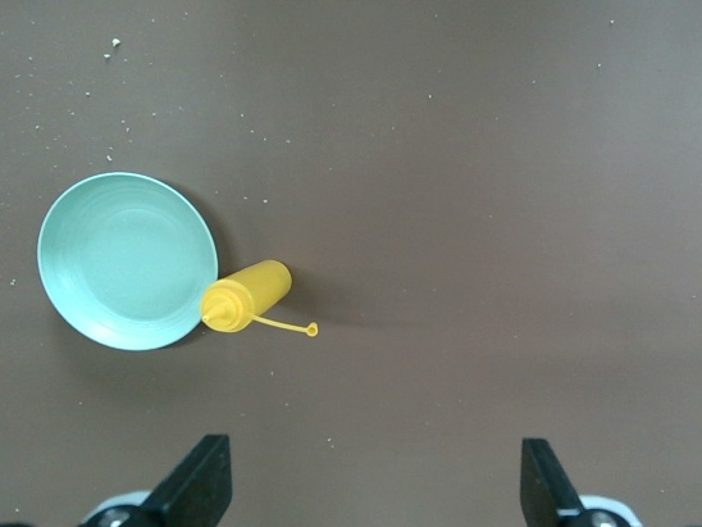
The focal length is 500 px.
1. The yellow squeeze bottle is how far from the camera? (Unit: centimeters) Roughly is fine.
Its depth is about 42 cm.
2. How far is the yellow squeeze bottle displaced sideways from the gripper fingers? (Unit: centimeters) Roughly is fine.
About 14 cm left.
